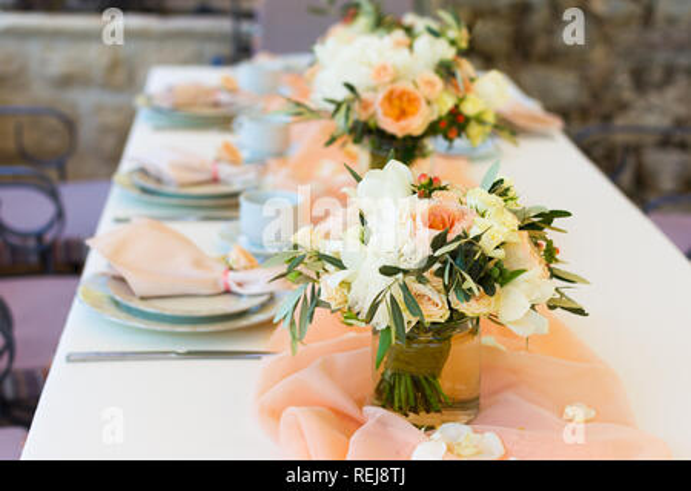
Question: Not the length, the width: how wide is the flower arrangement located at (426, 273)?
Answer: about 0.9 feet

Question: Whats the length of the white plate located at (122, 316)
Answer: about 0.8 feet

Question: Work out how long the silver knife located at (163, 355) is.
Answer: about 0.8 feet

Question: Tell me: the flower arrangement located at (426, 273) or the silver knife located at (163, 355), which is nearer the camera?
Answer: the flower arrangement

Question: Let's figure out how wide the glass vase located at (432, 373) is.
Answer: about 0.4 feet

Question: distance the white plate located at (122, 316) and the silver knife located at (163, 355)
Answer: about 0.3 feet

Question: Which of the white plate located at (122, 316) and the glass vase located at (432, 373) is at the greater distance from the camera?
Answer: the white plate

